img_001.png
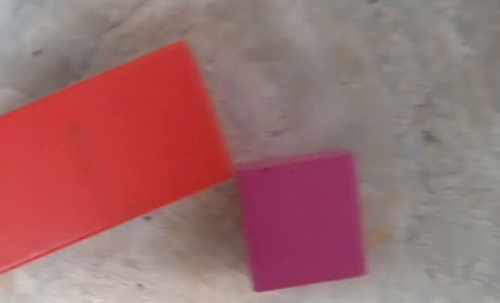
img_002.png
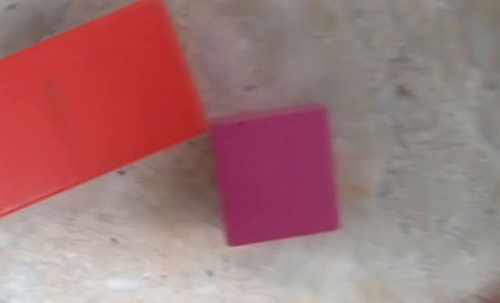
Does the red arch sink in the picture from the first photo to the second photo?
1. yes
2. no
2
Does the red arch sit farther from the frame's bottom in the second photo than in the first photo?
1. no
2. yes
2
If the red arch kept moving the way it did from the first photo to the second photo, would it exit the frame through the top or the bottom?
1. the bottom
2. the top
2
